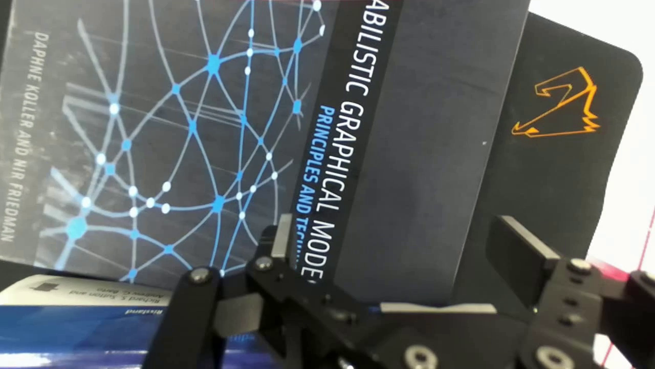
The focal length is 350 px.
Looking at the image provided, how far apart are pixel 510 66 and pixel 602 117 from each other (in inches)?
4.57

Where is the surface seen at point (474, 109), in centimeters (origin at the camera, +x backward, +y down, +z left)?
(-18.1, -3.9, -7.9)

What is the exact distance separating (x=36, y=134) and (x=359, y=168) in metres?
0.15

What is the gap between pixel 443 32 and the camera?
0.18 metres

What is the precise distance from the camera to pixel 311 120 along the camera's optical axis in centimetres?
17.3

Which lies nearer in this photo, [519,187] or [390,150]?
[390,150]

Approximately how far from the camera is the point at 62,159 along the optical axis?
16.4 centimetres

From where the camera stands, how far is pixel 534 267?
12.2cm

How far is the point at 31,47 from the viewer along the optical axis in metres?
0.16

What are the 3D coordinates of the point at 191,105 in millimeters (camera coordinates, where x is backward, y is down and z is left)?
(-167, -38, 62)

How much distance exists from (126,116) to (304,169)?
0.09m

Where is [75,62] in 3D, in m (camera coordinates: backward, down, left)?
(-0.160, -0.055, 0.113)

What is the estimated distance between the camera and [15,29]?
0.16 metres

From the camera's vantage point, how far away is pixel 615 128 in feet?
0.81

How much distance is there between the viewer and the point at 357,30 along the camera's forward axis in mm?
171

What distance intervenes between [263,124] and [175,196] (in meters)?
0.06

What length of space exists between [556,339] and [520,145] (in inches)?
7.61

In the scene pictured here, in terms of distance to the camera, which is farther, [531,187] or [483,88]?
[531,187]

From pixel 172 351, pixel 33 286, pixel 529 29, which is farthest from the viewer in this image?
pixel 529 29

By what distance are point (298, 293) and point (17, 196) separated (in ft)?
0.51

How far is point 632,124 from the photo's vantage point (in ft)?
0.82

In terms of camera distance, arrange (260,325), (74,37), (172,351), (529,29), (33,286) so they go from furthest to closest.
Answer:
(529,29) → (33,286) → (74,37) → (260,325) → (172,351)

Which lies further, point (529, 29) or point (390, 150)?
point (529, 29)
